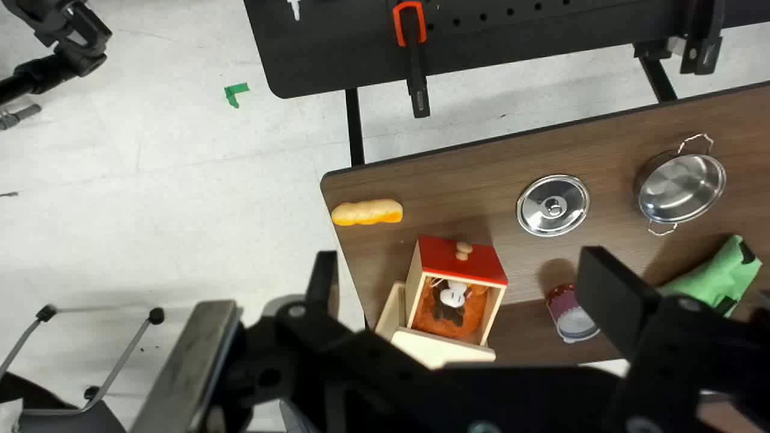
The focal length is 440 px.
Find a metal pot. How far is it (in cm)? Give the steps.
Location: (682, 187)
Edge pixels: (662, 153), (697, 216)
Span in the image = √((697 - 662)² + (216 - 153)²) = 72 px
Physical span ≈ 9.3 cm
Depth = focal length · physical span / span in the image = 440 · 9.3 / 72 = 56.8 cm
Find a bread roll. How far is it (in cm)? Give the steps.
Location: (366, 213)
Edge pixels: (330, 215), (403, 210)
Span in the image = √((403 - 330)² + (215 - 210)²) = 73 px
Physical span ≈ 10.6 cm
Depth = focal length · physical span / span in the image = 440 · 10.6 / 73 = 63.9 cm
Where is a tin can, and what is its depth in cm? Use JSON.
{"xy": [572, 316], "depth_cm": 62.9}
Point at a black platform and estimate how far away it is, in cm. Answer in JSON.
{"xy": [511, 45], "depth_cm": 45.3}
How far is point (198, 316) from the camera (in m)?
0.109
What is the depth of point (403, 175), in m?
0.612
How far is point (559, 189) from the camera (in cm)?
60.0
